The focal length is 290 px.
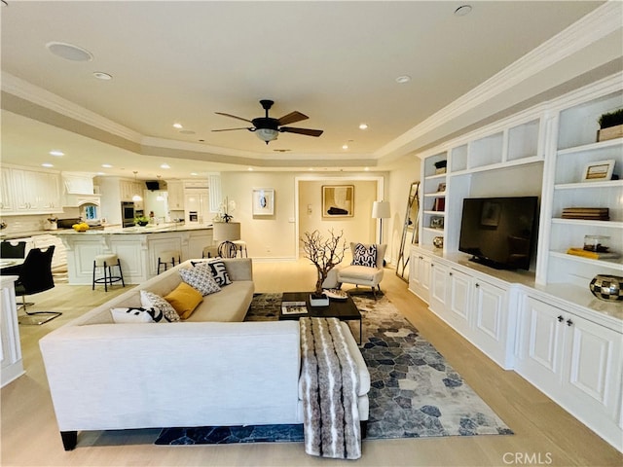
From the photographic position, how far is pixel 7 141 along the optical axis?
13.4 ft

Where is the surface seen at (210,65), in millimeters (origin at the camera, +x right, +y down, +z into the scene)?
(-861, -1436, 2510)

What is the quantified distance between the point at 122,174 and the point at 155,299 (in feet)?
25.1

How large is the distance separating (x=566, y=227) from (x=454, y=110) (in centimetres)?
177

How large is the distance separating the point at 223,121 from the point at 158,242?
320cm

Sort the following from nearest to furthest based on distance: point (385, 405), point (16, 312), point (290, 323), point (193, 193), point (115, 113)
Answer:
point (290, 323) < point (385, 405) < point (16, 312) < point (115, 113) < point (193, 193)

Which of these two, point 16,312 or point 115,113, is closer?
point 16,312

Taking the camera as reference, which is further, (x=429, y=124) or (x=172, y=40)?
(x=429, y=124)

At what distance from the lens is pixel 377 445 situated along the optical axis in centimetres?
193

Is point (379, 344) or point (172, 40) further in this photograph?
point (379, 344)

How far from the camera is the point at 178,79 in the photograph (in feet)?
9.13

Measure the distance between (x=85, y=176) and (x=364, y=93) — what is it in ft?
28.3

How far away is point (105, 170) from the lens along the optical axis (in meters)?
7.47

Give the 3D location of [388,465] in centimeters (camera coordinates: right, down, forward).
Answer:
(47, 141, 178)

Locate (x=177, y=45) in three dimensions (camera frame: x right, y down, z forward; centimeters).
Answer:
(-100, -140, 219)

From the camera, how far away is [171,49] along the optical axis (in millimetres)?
2242

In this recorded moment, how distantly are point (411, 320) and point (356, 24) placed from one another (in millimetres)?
3446

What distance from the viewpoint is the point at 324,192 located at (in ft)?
29.4

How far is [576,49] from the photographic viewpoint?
2035mm

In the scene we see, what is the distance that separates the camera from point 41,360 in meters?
3.02

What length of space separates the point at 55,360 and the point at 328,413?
169 centimetres

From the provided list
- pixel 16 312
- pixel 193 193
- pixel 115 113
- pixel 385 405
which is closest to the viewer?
pixel 385 405

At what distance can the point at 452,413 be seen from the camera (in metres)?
2.21
